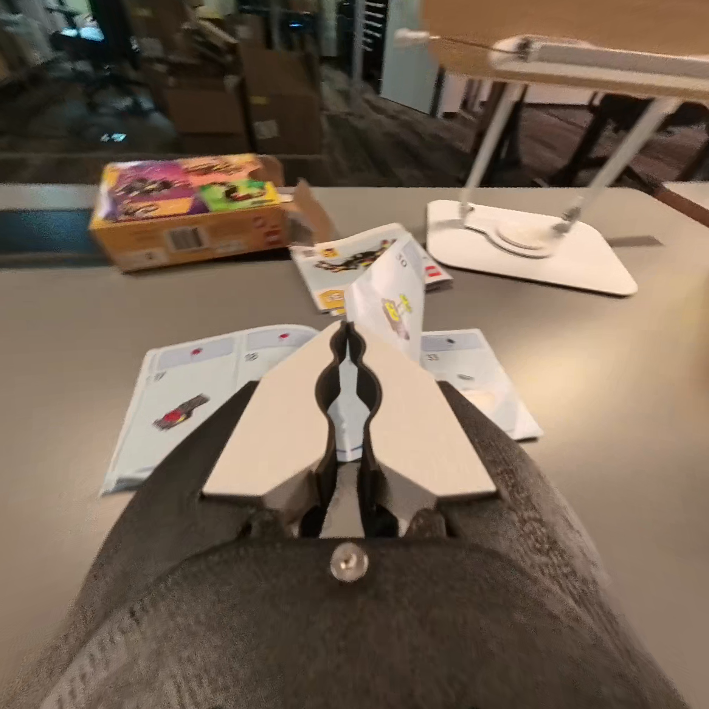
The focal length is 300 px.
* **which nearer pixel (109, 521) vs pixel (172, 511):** pixel (172, 511)
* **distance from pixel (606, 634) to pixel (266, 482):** 0.062 m
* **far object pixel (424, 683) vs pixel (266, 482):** pixel (266, 482)
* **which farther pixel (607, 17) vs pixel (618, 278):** pixel (618, 278)
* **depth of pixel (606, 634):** 0.046 m
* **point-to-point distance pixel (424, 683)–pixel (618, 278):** 0.428 m
